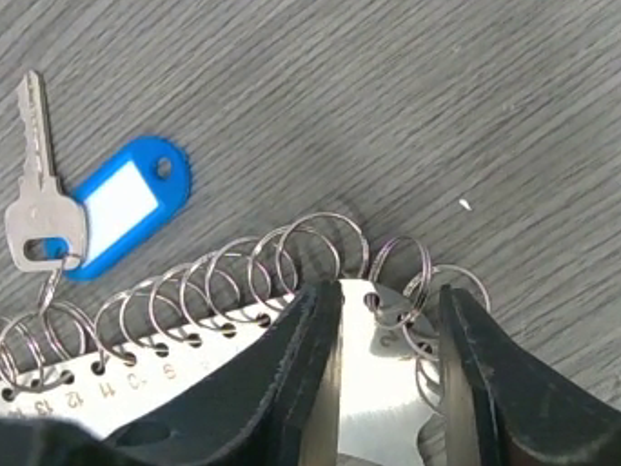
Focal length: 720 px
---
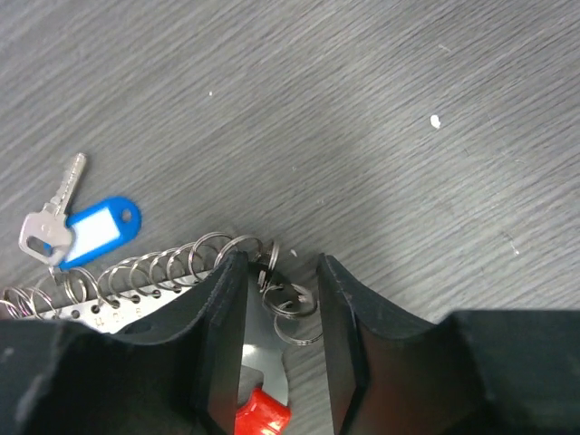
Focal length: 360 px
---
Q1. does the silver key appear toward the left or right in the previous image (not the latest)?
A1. left

